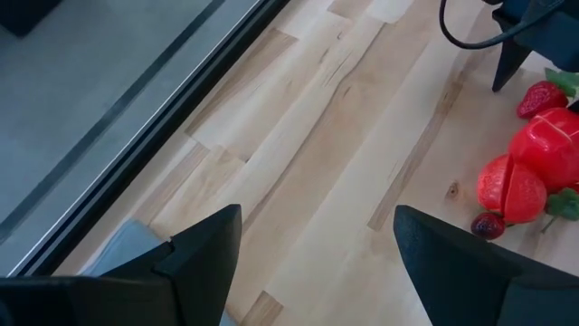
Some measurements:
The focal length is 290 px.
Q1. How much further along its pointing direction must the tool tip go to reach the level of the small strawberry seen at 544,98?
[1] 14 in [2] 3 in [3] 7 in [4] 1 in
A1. 3

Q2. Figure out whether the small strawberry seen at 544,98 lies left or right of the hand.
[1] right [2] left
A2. 1

